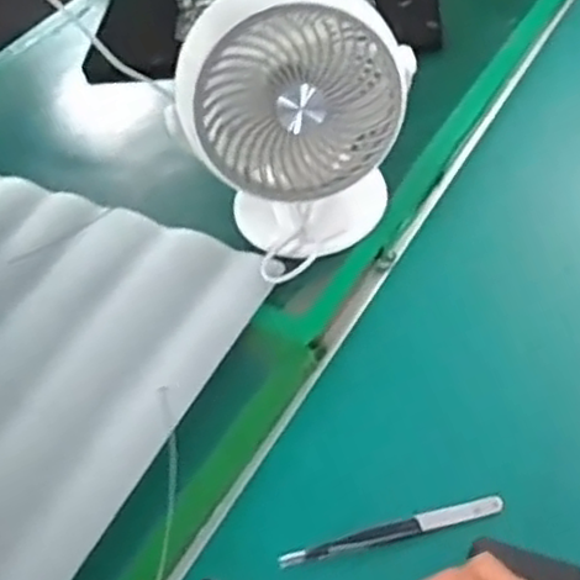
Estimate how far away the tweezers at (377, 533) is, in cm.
47.2
